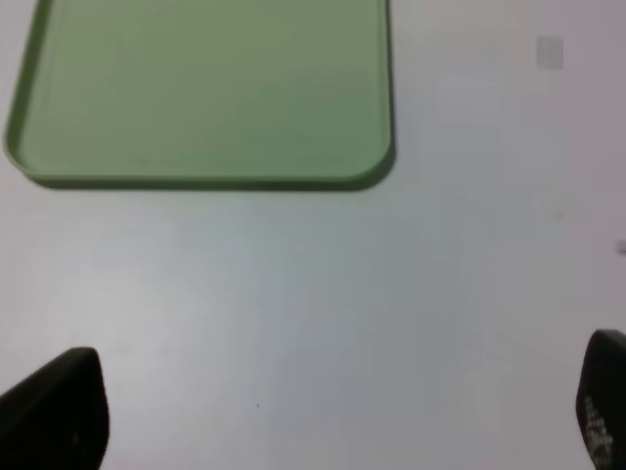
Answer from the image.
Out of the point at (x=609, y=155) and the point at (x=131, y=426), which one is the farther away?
It would be the point at (x=609, y=155).
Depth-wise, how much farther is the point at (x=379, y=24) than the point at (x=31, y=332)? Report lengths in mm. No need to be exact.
The point at (x=379, y=24) is farther by 90 millimetres.
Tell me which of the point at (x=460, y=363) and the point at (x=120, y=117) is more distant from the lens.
The point at (x=120, y=117) sits farther back.
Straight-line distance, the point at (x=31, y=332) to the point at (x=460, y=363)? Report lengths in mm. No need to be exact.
Somewhere around 264 millimetres.
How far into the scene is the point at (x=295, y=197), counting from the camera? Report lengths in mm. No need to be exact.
It's about 407 millimetres away.
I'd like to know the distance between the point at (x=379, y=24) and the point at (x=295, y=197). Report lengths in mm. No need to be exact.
Around 159 millimetres, point to point.
